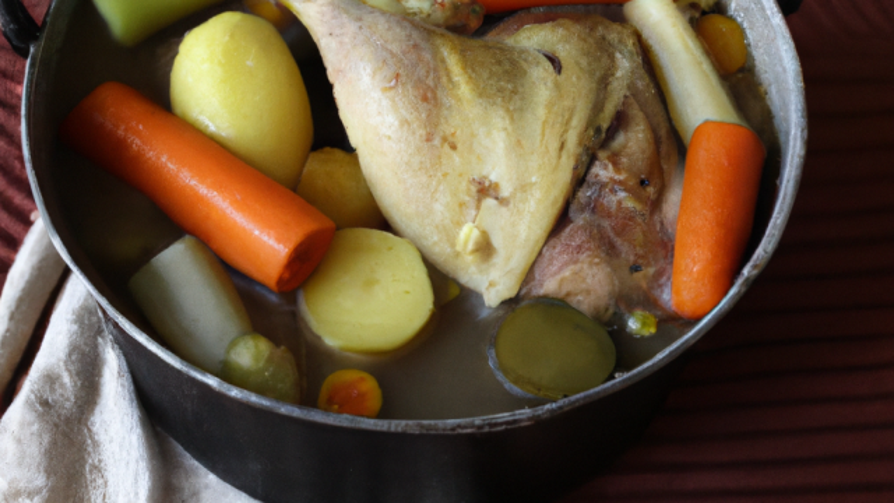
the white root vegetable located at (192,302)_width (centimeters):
3
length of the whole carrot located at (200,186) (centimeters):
10
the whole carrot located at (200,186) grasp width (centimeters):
3
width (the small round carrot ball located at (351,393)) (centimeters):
2
